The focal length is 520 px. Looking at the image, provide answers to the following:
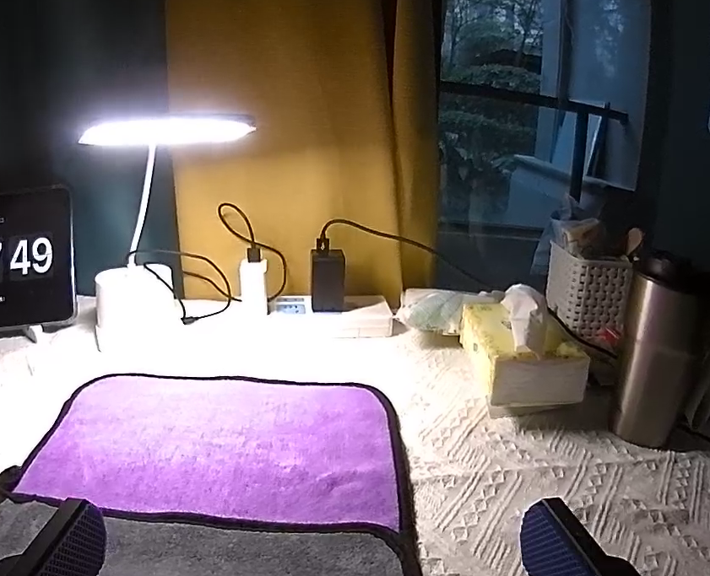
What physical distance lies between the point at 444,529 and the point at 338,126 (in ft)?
1.410

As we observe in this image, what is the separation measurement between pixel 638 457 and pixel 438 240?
0.381 meters

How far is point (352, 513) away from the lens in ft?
1.084

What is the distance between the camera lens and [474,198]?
9.340 ft

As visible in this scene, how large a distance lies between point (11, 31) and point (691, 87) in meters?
2.265

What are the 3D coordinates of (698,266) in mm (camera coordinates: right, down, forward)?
(285, -26, 364)

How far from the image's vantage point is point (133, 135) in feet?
1.345

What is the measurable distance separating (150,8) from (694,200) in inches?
82.91

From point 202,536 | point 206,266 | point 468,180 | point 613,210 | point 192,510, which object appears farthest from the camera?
point 468,180

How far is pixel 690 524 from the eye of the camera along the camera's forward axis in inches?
12.25

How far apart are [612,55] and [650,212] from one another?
786 mm

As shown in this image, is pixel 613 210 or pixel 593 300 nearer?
pixel 593 300

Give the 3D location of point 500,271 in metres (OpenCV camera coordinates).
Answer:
(0.198, -0.025, 0.694)

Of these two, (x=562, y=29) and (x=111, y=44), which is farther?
(x=562, y=29)

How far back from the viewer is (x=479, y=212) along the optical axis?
275.3 centimetres

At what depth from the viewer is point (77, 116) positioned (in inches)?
22.22

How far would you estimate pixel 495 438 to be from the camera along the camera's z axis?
42.7 cm

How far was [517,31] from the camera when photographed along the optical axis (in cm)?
238.7

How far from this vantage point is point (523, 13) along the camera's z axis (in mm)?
2353

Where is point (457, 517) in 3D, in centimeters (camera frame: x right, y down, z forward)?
(7.5, 15.8, 33.5)

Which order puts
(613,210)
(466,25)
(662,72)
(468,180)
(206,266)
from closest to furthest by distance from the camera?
(206,266), (662,72), (613,210), (466,25), (468,180)

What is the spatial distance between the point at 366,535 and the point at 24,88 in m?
0.658

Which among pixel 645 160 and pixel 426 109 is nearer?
pixel 426 109
